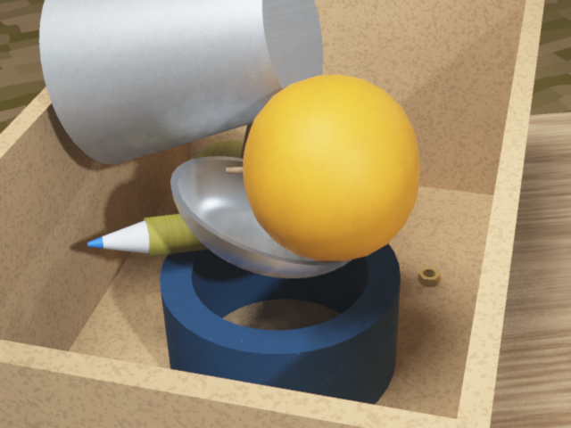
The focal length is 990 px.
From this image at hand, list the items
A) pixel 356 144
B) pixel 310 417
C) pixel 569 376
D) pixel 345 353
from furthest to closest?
pixel 569 376 > pixel 345 353 > pixel 356 144 > pixel 310 417

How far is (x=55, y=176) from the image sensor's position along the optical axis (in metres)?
0.423

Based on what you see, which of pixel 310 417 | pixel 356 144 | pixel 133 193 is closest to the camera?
pixel 310 417

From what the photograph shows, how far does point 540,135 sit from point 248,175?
0.309m

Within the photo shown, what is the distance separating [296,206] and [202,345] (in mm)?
85

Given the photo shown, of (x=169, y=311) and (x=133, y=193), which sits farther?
(x=133, y=193)

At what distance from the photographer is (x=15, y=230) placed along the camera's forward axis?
39.5 centimetres

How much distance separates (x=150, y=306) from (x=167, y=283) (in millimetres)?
66

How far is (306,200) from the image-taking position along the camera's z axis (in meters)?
0.339

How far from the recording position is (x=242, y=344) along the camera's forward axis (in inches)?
15.33

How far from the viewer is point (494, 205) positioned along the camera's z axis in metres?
0.343

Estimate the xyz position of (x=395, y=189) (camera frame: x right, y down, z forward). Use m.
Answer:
(0.038, -0.009, 0.345)

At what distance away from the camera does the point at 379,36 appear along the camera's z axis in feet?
1.695

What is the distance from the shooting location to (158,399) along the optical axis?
0.276 m

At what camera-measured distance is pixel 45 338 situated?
434mm

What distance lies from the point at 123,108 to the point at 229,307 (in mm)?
126

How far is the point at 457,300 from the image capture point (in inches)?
18.94

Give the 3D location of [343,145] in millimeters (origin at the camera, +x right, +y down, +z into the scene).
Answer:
(20, -23, 336)

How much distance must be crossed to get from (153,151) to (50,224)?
5.4 cm

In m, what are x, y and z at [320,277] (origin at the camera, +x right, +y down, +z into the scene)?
(0.017, 0.030, 0.471)

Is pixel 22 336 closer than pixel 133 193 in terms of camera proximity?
Yes

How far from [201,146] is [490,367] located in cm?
33.7

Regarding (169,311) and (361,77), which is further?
(361,77)
